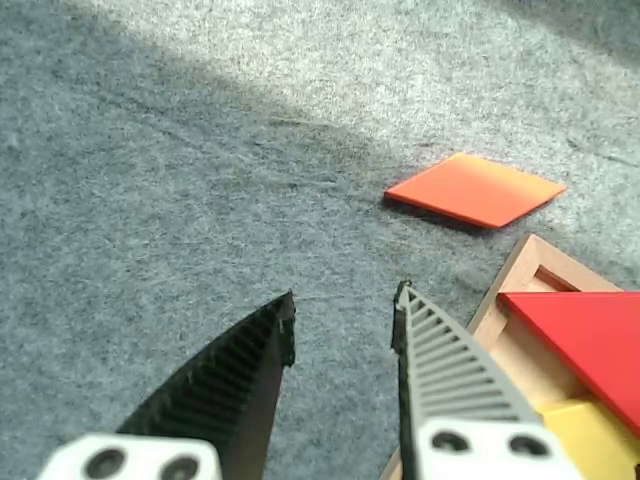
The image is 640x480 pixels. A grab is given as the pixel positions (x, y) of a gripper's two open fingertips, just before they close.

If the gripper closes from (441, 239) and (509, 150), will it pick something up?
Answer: Yes

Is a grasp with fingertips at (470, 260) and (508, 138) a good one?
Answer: Yes

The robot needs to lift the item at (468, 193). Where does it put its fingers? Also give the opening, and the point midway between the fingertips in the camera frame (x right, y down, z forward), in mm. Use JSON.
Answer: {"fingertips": [[455, 248], [485, 137]], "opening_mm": 49, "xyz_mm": [63, -20, 189]}

